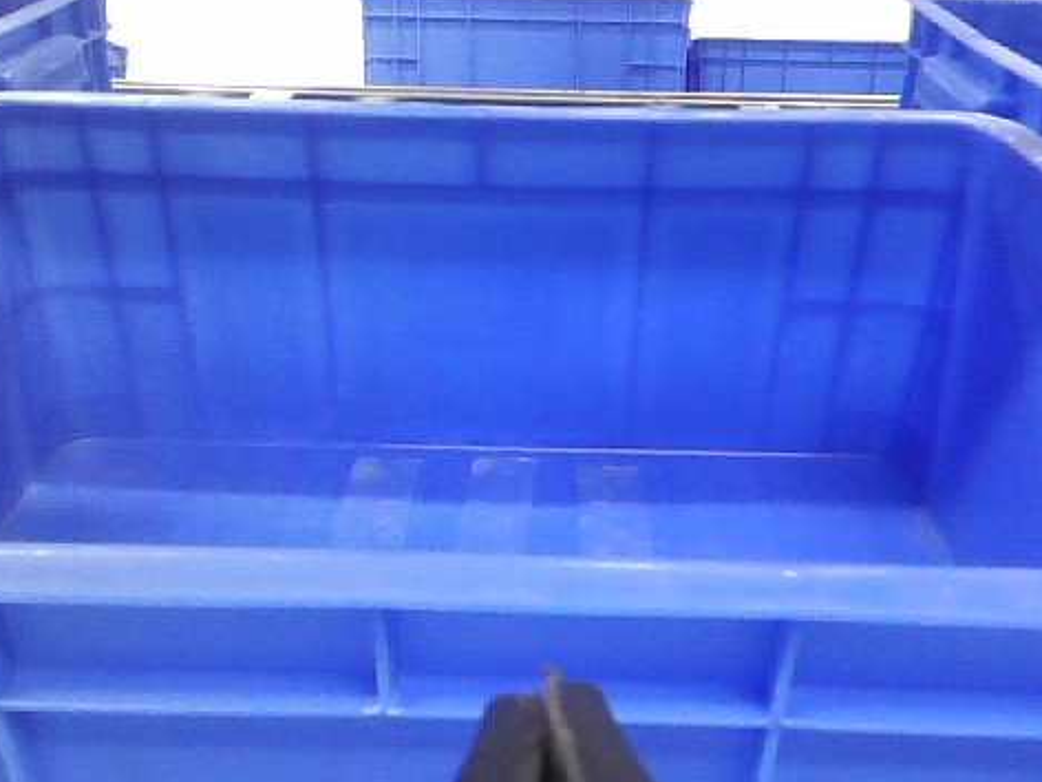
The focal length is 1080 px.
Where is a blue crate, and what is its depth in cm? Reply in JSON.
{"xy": [427, 36], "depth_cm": 141.7}
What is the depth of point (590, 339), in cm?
48.7
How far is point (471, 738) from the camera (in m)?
0.197
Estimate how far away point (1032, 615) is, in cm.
17.1
